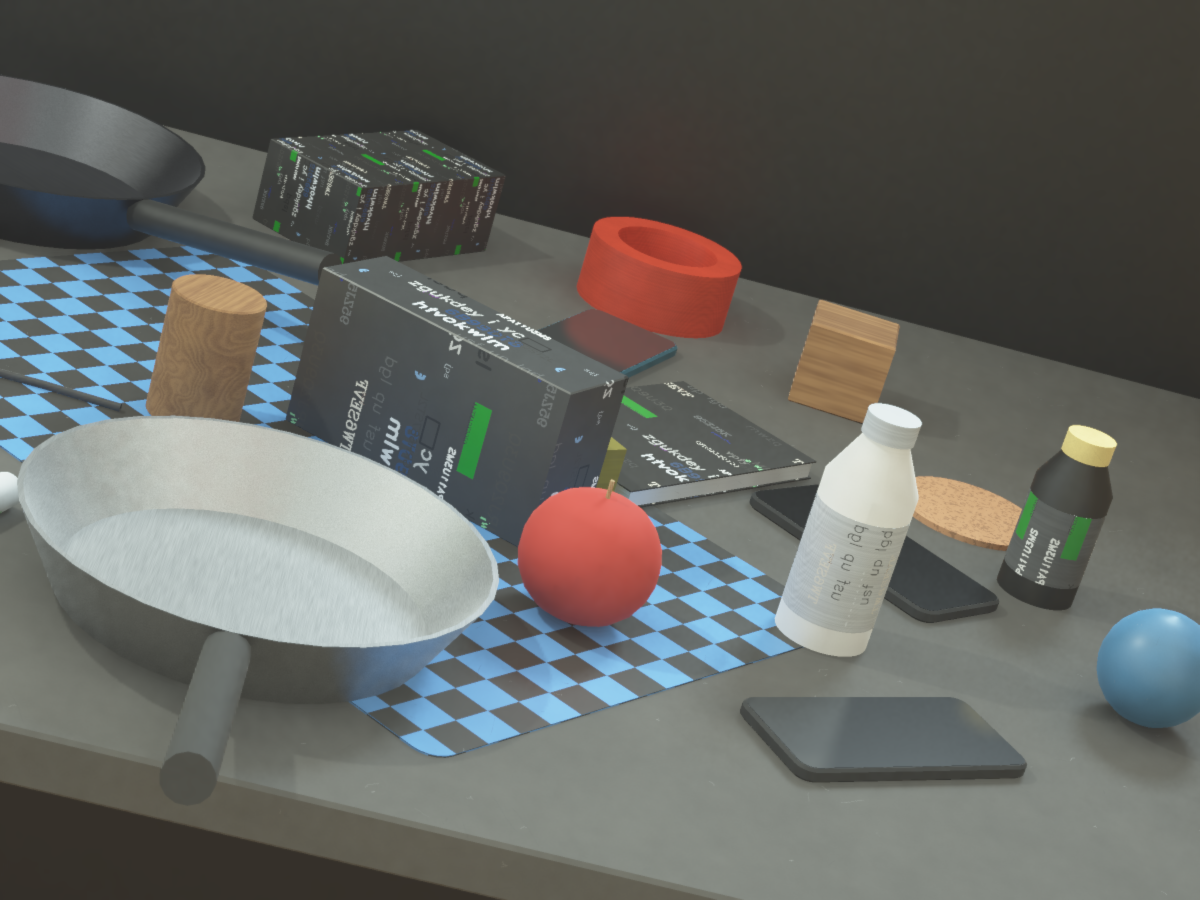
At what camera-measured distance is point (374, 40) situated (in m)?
1.916

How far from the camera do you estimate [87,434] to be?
1.284 m

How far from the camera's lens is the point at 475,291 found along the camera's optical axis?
5.857ft

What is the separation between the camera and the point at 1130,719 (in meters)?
1.404

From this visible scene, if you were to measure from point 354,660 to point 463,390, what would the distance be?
11.13 inches

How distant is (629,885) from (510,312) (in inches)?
27.92

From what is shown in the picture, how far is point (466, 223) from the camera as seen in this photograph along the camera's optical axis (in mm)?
1840

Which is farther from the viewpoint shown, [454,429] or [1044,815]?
[454,429]

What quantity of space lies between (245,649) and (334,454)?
0.793 ft

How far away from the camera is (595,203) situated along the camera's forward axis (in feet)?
6.449

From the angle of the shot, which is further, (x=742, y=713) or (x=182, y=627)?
(x=742, y=713)

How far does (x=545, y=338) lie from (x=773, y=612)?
20.2 cm

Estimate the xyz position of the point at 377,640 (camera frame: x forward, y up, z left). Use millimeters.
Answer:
(1248, -94, 110)

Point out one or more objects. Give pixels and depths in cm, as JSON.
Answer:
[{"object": "ball", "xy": [1152, 668], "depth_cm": 137.9}, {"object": "block", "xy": [844, 362], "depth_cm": 173.7}]

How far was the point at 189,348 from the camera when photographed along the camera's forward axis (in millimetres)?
1405

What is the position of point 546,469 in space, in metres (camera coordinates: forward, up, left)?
(1.383, -0.011, 0.029)

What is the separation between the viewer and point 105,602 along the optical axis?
1.147 m

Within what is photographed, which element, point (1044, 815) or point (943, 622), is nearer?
point (1044, 815)
